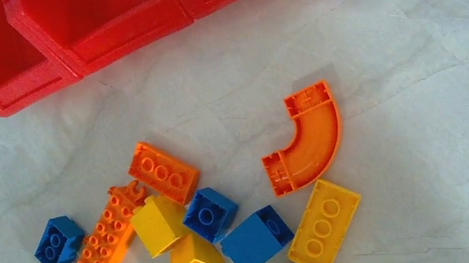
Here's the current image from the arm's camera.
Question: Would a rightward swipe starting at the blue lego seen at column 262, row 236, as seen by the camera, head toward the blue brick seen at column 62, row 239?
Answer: no

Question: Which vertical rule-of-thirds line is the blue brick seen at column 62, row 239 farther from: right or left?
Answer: right

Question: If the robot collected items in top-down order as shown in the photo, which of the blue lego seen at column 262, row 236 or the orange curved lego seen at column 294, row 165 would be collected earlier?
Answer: the orange curved lego

